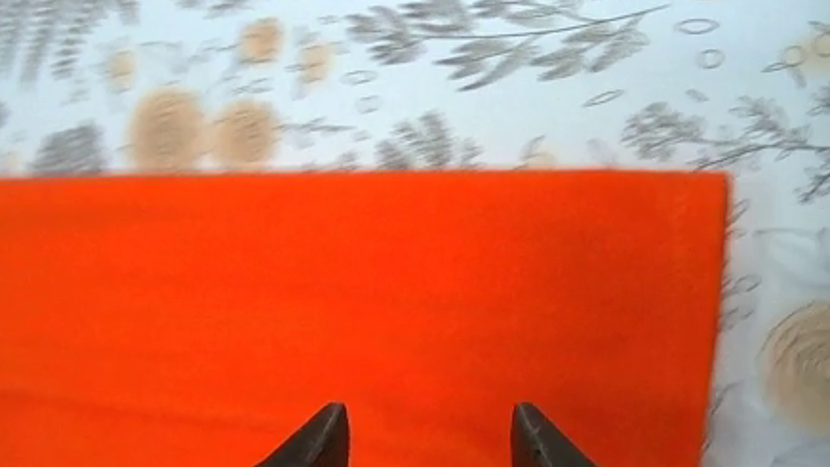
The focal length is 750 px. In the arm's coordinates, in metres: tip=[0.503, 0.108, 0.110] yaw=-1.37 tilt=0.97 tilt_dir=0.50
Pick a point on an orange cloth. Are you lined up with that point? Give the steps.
Orange cloth: pixel (101, 344)
Where the gripper would land, going straight down: (556, 392)
Gap right in the image ≈ -0.197 m
Gap up in the image ≈ 0.017 m
Image right, in the arm's axes = (cos(yaw), sin(yaw)) = (cos(-1.37), sin(-1.37)) = (0.199, -0.980)
Image up, in the arm's axes = (-sin(yaw), cos(yaw)) = (0.980, 0.199)
Move = gap right × image right + gap up × image up = -0.197 × (0.199, -0.980) + 0.017 × (0.980, 0.199) = (-0.023, 0.196) m
New position = tip + move = (0.503, 0.108) + (-0.023, 0.196) = (0.480, 0.304) m
Length of the move = √((-0.023)² + 0.196²) = 0.197 m
Lined up (within 0.02 m)? 0.197 ≥ 0.02, so no
